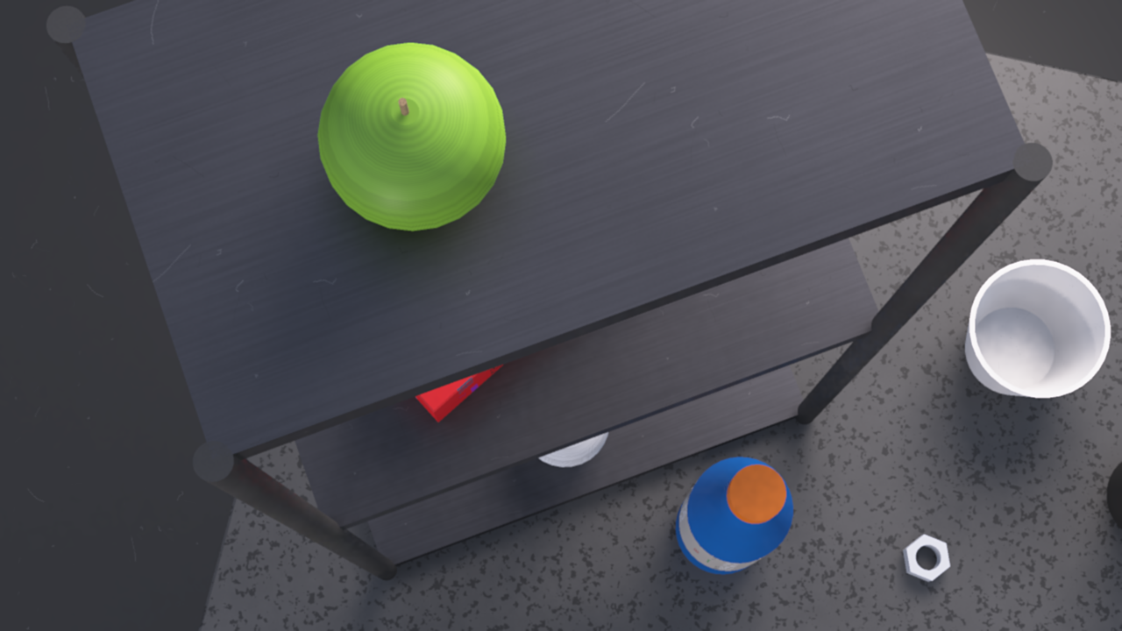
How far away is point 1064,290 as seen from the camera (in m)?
1.189

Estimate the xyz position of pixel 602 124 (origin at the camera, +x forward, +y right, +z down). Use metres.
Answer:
(0.633, 0.014, -0.065)

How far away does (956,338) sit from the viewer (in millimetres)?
1237

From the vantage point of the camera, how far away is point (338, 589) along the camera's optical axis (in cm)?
120.6

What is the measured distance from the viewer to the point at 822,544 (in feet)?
3.974

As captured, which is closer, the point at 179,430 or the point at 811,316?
the point at 811,316

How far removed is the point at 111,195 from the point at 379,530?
97.4 cm

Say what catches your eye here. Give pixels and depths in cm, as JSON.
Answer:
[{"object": "bottle", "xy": [734, 515], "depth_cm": 100.9}]

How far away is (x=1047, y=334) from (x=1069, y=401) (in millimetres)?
47

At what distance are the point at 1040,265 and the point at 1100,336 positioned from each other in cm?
5.7

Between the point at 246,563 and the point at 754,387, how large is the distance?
348 mm

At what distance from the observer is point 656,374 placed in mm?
916

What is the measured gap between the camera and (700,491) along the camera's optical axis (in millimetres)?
1068

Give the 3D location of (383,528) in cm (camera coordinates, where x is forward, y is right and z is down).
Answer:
(119.7, -11.4, 13.7)

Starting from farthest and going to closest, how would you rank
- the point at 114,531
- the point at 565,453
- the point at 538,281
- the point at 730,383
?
the point at 114,531, the point at 565,453, the point at 730,383, the point at 538,281

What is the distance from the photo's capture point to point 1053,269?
3.848 feet

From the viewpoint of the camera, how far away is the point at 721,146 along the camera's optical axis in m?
0.631

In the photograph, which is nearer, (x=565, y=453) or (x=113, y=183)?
(x=565, y=453)
